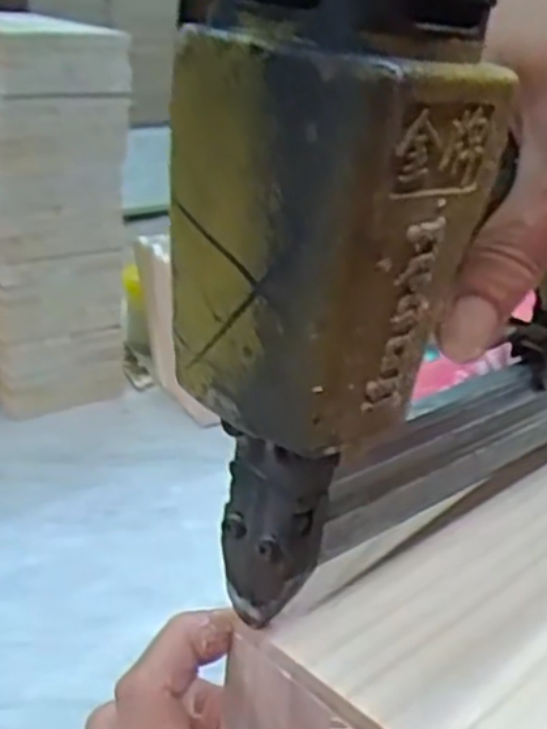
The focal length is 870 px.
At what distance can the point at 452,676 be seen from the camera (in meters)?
0.24

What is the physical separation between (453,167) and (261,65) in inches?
1.82

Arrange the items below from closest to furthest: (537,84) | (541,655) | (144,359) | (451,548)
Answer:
(537,84) → (541,655) → (451,548) → (144,359)

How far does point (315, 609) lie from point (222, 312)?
0.11 m

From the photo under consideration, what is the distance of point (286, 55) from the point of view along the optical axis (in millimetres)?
171

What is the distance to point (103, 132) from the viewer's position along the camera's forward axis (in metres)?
0.57

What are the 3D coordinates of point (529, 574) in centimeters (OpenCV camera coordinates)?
(8.5, 7.0, 28.9)

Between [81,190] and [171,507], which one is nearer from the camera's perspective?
[171,507]

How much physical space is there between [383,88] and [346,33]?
14mm

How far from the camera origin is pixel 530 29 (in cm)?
23.6

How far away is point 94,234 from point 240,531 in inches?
15.52

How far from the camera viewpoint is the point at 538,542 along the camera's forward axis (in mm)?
306

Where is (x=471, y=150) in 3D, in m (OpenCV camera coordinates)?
(0.042, -0.045, 0.192)

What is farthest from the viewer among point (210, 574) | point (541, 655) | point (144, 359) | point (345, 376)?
point (144, 359)

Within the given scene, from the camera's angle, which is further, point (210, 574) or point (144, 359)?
point (144, 359)

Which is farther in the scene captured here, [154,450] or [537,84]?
[154,450]

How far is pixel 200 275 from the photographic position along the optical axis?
0.20 meters

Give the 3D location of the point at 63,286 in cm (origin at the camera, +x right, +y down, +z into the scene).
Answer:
(-14.2, -5.2, 59.2)

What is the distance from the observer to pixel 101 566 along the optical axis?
0.47m

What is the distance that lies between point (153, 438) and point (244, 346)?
0.41 m

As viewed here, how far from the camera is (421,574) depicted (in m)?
0.28

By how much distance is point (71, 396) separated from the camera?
61.9cm
